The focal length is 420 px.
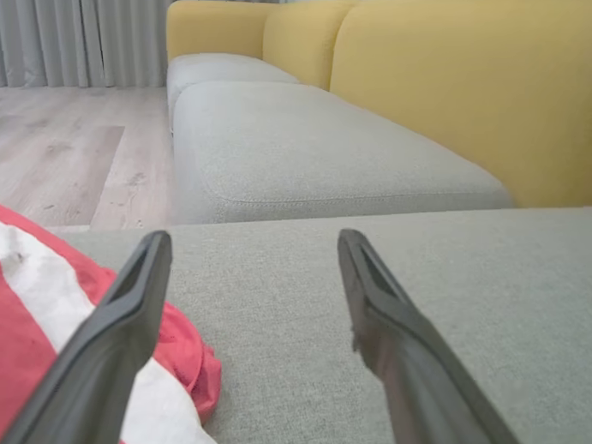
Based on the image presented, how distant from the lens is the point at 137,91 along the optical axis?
3.115 meters

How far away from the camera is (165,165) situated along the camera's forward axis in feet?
5.535

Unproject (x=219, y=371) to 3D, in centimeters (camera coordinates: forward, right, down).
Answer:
(23.2, -4.2, 8.3)

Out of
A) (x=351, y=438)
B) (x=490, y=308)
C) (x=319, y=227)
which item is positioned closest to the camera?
(x=351, y=438)

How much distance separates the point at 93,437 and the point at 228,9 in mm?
2909

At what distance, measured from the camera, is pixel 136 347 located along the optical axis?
76 mm

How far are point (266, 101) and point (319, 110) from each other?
15.2 centimetres

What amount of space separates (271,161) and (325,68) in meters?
1.131

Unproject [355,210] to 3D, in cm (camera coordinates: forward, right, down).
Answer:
(66.8, 9.2, -1.8)

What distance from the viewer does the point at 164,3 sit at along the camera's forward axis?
3212 mm

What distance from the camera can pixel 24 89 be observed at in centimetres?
301.0

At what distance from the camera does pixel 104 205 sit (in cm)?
131.8

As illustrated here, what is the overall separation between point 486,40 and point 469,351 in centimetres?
79.0

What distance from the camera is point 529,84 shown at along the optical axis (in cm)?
78.3

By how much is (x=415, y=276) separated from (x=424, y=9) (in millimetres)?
983

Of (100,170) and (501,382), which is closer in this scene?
(501,382)

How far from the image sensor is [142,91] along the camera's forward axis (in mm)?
3124

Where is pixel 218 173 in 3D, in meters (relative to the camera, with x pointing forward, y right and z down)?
(0.696, -0.130, -0.082)

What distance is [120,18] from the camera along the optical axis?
316.2 cm

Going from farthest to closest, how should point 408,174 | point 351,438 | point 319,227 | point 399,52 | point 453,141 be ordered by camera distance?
point 399,52, point 453,141, point 408,174, point 319,227, point 351,438

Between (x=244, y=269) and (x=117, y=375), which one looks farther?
(x=244, y=269)

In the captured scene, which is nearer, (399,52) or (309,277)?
(309,277)
